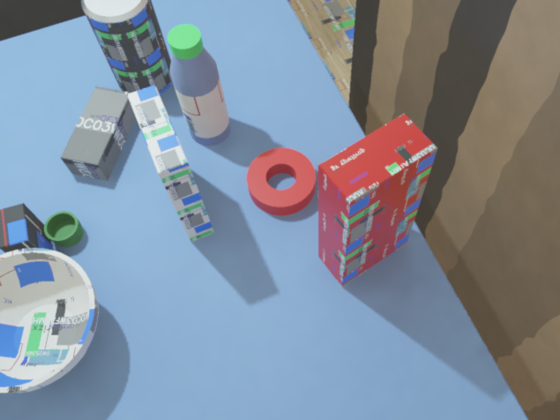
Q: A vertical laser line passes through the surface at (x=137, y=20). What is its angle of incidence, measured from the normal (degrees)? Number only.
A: 89
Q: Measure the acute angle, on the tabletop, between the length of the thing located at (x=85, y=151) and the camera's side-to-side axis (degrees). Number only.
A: 76
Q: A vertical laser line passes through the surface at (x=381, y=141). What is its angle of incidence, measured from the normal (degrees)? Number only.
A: 0
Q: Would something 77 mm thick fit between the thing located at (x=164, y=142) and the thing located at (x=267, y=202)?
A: Nope.
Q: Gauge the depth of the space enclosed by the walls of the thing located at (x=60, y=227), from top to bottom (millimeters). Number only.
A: 15
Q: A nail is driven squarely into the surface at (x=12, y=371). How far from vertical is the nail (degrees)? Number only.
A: 45
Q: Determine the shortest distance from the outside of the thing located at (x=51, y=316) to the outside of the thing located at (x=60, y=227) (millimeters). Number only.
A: 33
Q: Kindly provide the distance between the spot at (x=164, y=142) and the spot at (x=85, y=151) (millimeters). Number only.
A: 161
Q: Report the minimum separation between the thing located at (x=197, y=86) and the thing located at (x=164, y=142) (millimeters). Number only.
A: 31
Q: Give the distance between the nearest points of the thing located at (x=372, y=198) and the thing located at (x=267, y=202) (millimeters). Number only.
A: 54
